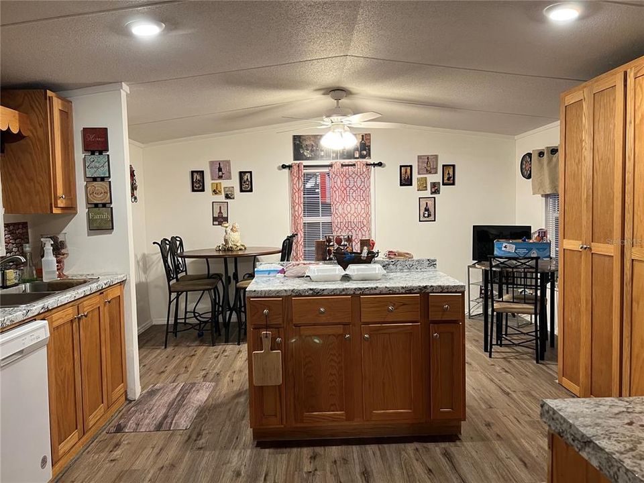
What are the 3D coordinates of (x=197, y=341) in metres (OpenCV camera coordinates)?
(-1.36, 1.10, 5.47)

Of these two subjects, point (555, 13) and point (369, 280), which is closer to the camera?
point (555, 13)

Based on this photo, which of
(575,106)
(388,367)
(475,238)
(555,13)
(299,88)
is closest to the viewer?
(555,13)

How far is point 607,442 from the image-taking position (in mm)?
847

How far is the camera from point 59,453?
260 cm

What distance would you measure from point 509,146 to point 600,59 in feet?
10.8

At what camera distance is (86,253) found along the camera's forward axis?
3.60 meters

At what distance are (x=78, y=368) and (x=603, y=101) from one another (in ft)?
11.6

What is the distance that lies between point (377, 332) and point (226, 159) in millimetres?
3912

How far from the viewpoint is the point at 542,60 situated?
325 centimetres

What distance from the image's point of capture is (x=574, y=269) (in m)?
3.56

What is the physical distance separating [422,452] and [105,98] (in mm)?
3111

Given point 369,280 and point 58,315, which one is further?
point 369,280

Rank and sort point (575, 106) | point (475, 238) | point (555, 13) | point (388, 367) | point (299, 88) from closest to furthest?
point (555, 13) < point (388, 367) < point (575, 106) < point (299, 88) < point (475, 238)

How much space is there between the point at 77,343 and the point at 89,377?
0.28 meters

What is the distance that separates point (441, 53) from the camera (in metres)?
3.25

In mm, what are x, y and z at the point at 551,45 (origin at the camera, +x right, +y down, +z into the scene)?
(1355, -1153, 2953)

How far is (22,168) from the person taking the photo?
3.26 meters

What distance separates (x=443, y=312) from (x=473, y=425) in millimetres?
841

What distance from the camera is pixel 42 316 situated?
2.48 m

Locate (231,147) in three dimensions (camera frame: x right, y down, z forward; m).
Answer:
(-1.12, -1.16, 6.19)

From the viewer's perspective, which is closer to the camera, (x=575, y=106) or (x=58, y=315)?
(x=58, y=315)

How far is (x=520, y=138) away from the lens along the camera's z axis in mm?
6234
